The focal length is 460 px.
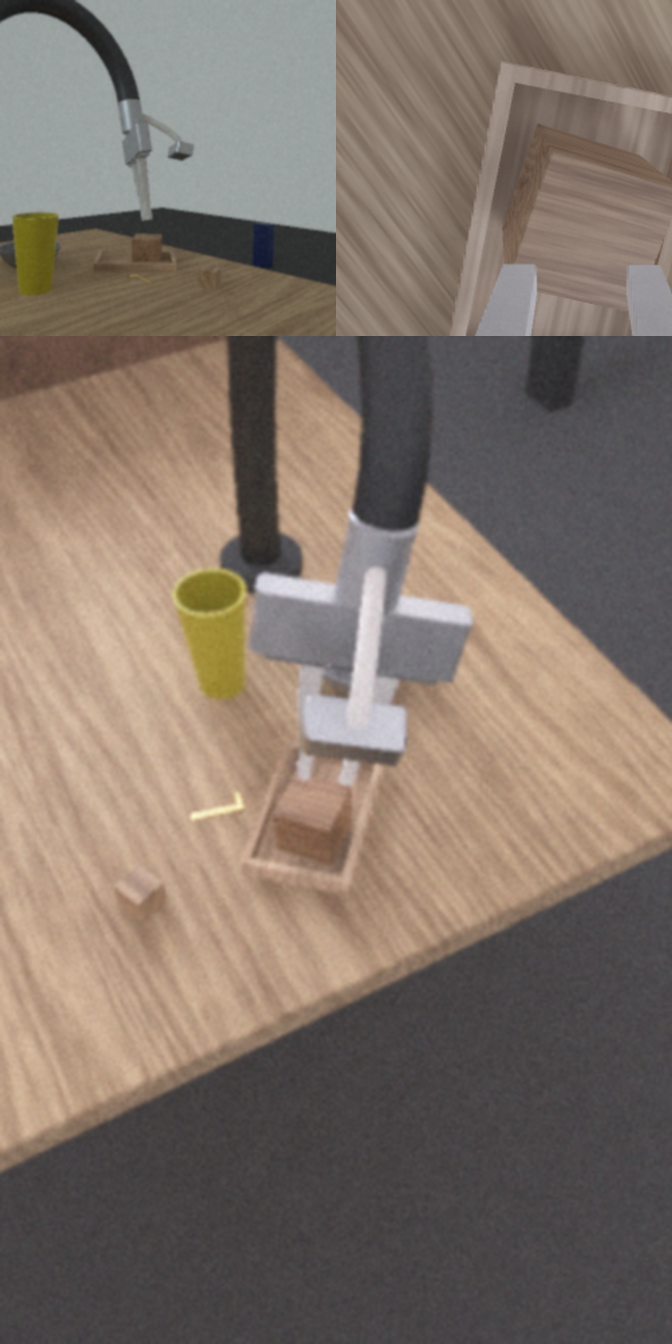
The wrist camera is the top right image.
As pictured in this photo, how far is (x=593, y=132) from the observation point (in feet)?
0.66

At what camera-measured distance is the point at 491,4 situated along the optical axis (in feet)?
0.61

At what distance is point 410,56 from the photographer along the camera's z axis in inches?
7.59

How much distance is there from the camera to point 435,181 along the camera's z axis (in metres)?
0.21

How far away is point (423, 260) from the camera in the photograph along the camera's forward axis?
8.62 inches

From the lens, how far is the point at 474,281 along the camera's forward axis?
0.20 metres
